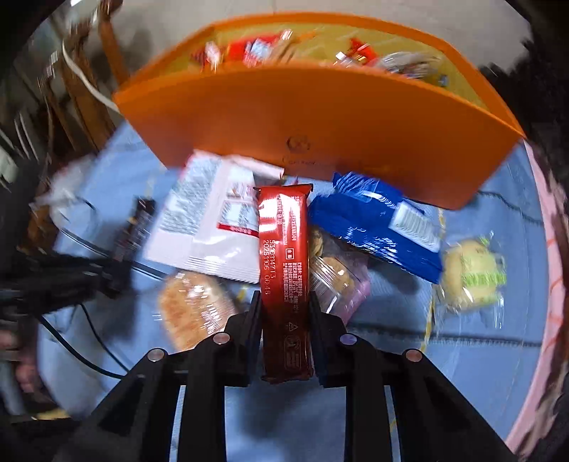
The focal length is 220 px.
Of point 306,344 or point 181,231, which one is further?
point 181,231

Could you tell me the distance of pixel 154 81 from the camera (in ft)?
0.506

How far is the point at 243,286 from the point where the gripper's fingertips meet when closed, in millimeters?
56

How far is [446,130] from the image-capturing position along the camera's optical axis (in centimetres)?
9.6

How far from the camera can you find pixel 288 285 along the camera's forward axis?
0.124m

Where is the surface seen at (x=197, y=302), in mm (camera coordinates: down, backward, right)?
(44, -142, -62)

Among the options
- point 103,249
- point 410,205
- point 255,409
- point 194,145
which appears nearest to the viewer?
point 410,205

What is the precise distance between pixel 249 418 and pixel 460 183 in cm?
26.4

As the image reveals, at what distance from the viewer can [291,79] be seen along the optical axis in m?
0.099

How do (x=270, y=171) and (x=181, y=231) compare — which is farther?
(x=270, y=171)

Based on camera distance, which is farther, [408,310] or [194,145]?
[194,145]

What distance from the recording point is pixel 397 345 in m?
0.145

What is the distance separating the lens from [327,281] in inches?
5.70

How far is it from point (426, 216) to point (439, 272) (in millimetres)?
32

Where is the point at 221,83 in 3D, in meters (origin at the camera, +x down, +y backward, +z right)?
(-0.098, -0.108, -0.040)

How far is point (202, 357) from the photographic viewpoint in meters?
0.063

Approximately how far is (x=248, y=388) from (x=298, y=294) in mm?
101

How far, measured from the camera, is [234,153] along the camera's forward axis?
0.593ft

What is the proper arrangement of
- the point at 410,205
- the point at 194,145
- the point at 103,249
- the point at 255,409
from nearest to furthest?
the point at 410,205 < the point at 255,409 < the point at 194,145 < the point at 103,249

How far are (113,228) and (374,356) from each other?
30.5 centimetres

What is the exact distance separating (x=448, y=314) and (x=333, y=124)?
0.587 ft

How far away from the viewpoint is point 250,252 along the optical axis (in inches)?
5.90

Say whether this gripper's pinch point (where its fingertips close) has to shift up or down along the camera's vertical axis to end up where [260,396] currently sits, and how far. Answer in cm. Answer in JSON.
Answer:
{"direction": "down", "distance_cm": 9.0}

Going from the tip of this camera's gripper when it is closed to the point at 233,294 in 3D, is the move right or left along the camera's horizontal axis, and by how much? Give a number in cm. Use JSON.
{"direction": "left", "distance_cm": 4.3}

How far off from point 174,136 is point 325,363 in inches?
8.11

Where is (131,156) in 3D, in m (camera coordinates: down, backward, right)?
(-0.131, -0.262, -0.239)

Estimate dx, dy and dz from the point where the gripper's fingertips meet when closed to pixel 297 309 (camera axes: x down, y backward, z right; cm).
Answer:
(0.2, 0.8, 0.6)
